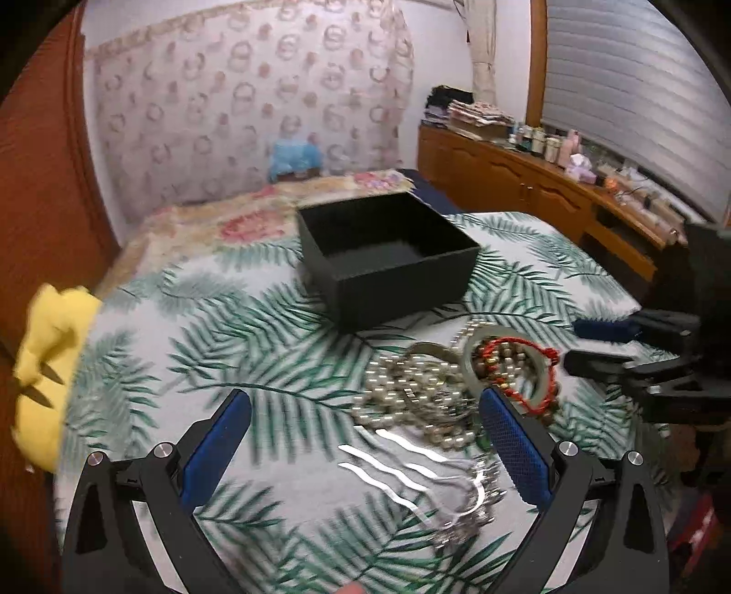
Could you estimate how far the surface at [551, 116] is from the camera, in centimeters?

120.9 centimeters

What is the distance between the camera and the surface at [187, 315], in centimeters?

23.5 centimeters

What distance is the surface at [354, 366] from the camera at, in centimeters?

20.3 centimeters

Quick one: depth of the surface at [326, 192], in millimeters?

1205 millimeters

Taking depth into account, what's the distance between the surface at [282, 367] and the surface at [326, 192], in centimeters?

116.9 centimeters

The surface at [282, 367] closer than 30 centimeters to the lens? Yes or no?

yes

